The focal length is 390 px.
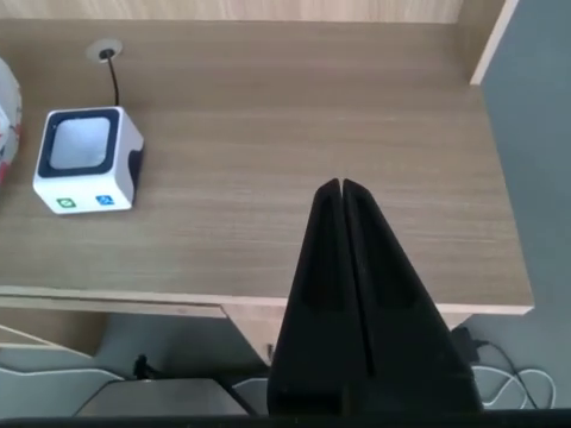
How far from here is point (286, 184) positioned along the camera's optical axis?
49.8 centimetres

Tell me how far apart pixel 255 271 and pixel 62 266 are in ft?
0.720

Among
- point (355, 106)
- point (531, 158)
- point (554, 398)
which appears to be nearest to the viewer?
point (355, 106)

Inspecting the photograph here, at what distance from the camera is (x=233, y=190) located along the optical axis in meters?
0.496

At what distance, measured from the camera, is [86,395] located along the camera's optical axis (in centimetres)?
104.8

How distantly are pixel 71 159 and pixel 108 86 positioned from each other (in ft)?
0.656

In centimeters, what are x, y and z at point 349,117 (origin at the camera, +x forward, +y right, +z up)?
(55.2, 9.3, 14.0)

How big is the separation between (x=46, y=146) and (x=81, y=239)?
0.115 m

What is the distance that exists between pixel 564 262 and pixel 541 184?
30.8 centimetres

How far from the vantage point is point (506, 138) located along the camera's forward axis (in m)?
1.478

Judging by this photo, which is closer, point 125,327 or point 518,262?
point 518,262

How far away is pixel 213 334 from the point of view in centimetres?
110.7

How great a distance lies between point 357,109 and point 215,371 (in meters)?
0.817

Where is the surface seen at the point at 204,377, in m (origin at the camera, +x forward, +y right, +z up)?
(1.052, -0.216, -0.439)

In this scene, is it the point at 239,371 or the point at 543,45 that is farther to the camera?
the point at 543,45

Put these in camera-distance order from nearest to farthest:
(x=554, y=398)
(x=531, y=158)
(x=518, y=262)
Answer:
(x=518, y=262)
(x=554, y=398)
(x=531, y=158)

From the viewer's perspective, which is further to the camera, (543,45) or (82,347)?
(543,45)

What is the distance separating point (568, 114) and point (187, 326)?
1.680m

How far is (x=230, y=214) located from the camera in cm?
47.9

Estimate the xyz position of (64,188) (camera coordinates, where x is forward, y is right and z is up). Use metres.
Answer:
(0.446, -0.246, 0.029)

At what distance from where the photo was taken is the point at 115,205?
1.551 ft

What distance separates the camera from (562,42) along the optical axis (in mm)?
1738

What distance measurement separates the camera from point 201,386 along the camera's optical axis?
1.015m
